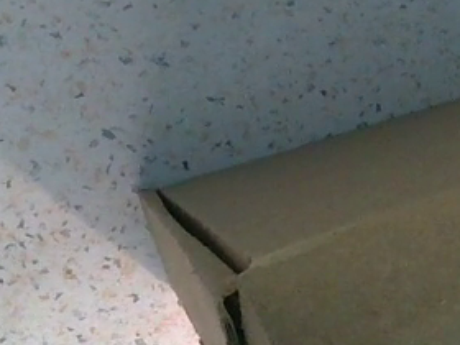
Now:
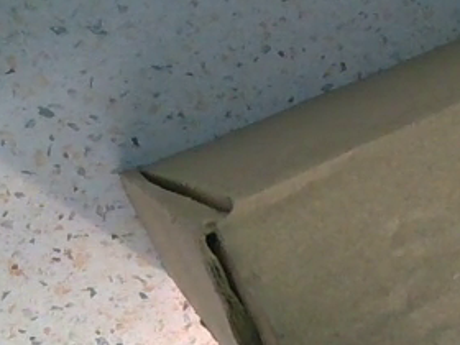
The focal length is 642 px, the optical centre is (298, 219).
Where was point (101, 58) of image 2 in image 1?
[161, 87]
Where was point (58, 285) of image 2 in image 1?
[106, 289]
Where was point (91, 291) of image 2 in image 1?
[134, 297]
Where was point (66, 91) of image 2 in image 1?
[128, 115]
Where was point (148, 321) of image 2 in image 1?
[183, 327]
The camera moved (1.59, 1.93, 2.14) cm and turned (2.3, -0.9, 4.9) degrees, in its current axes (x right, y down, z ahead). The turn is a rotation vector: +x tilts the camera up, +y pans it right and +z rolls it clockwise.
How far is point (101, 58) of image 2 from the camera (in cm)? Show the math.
Match in image 1: (161, 87)
Lens distortion: small
Without the rotation = (161, 87) rotated by (-2.3, 0.9, -4.9) degrees = (163, 126)
Disparity in y = 126 - 58 = 68 px
Pixels from centre = 126 - 219 = -93 px
Depth = (focal length · move down - pixels from centre · move ahead) / disparity = (642 · 1.93 - (-93) · 2.14) / 68 = (1239.06 - (-199.02)) / 68 = 1438.08 / 68 = 21.1 cm
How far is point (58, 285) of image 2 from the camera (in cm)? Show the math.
Match in image 1: (106, 289)
Lens distortion: small
Without the rotation = (106, 289) rotated by (-2.3, 0.9, -4.9) degrees = (124, 331)
Disparity in x = 124 - 58 = 66 px
Pixels from centre = 124 - 298 = -174 px
Depth = (focal length · move right - pixels from centre · move ahead) / disparity = (642 · 1.59 - (-174) · 2.14) / 66 = (1020.78 - (-372.36)) / 66 = 1393.14 / 66 = 21.1 cm
